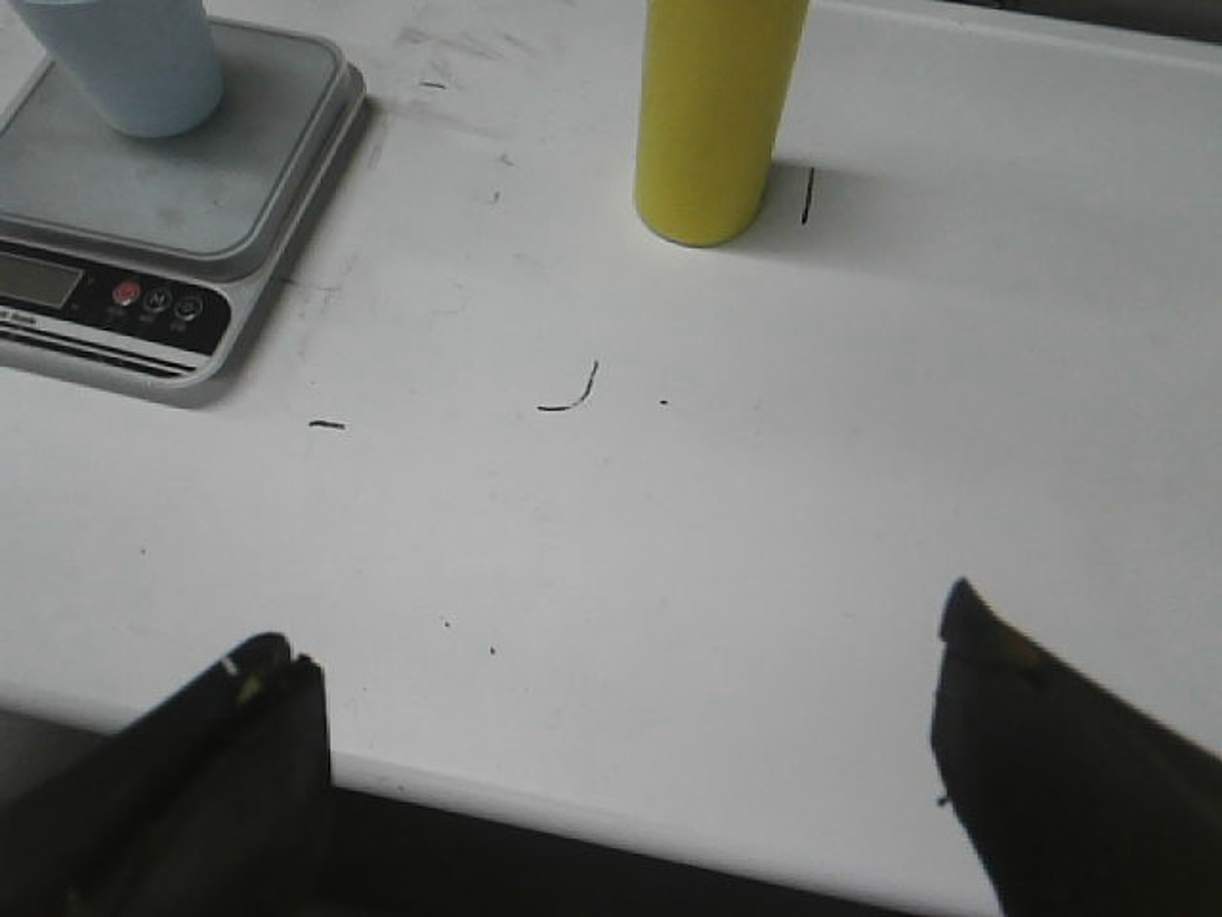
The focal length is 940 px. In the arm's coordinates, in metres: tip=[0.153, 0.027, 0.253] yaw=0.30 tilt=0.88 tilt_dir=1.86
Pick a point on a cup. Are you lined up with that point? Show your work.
Cup: pixel (142, 62)
Going straight down, the gripper lands at: (622, 879)
Error right in the image ≈ -0.192 m
Error up in the image ≈ 0.301 m
Image right, in the arm's axes = (cos(yaw), sin(yaw)) = (cos(0.30), sin(0.30)) = (0.955, 0.296)
Image up, in the arm's axes = (-sin(yaw), cos(yaw)) = (-0.296, 0.955)
Move = error right * image right + error up * image up = -0.192 * (0.955, 0.296) + 0.301 * (-0.296, 0.955) = (-0.272, 0.231) m
New position = tip + move = (0.153, 0.027) + (-0.272, 0.231) = (-0.119, 0.258) m
Distance to move = sqrt((-0.272)^2 + 0.231^2) = 0.357 m
Lined up (within 0.02 m)? 0.357 >= 0.02, so no
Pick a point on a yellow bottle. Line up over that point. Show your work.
Yellow bottle: pixel (718, 56)
Going straight down, the gripper lands at: (622, 879)
Error right in the image ≈ 0.042 m
Error up in the image ≈ 0.272 m
Image right, in the arm's axes = (cos(yaw), sin(yaw)) = (cos(0.30), sin(0.30)) = (0.955, 0.296)
Image up, in the arm's axes = (-sin(yaw), cos(yaw)) = (-0.296, 0.955)
Move = error right * image right + error up * image up = 0.042 * (0.955, 0.296) + 0.272 * (-0.296, 0.955) = (-0.040, 0.272) m
New position = tip + move = (0.153, 0.027) + (-0.040, 0.272) = (0.113, 0.299) m
Distance to move = sqrt((-0.040)^2 + 0.272^2) = 0.275 m
Lined up already (within 0.02 m)? 0.275 >= 0.02, so no
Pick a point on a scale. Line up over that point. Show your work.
Scale: pixel (142, 247)
Going straight down, the gripper lands at: (622, 879)
Error right in the image ≈ -0.203 m
Error up in the image ≈ 0.248 m
Image right, in the arm's axes = (cos(yaw), sin(yaw)) = (cos(0.30), sin(0.30)) = (0.955, 0.296)
Image up, in the arm's axes = (-sin(yaw), cos(yaw)) = (-0.296, 0.955)
Move = error right * image right + error up * image up = -0.203 * (0.955, 0.296) + 0.248 * (-0.296, 0.955) = (-0.267, 0.177) m
New position = tip + move = (0.153, 0.027) + (-0.267, 0.177) = (-0.114, 0.204) m
Distance to move = sqrt((-0.267)^2 + 0.177^2) = 0.320 m
Lined up already (within 0.02 m)? 0.320 >= 0.02, so no
